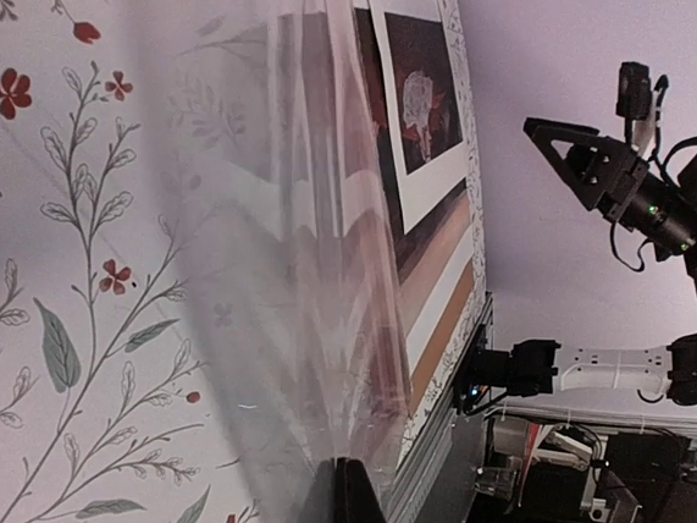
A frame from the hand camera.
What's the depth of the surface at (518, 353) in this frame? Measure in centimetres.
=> ~61.9 cm.
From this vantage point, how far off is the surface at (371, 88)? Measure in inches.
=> ~12.4 in.
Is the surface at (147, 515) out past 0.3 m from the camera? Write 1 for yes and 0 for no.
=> 0
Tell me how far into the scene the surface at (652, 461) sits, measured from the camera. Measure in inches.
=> ~28.2 in.
